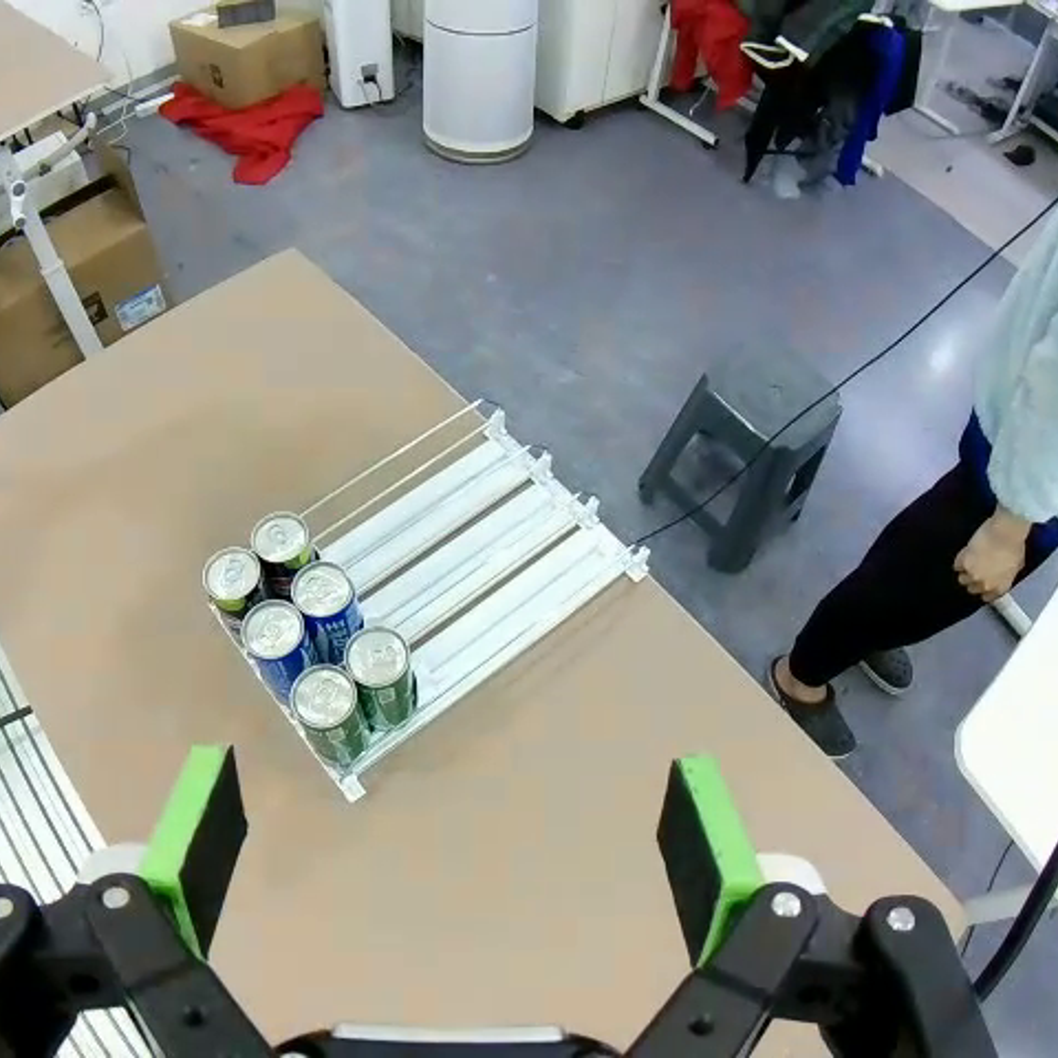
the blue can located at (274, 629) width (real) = 1.9 inches
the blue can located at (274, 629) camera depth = 24.8 inches
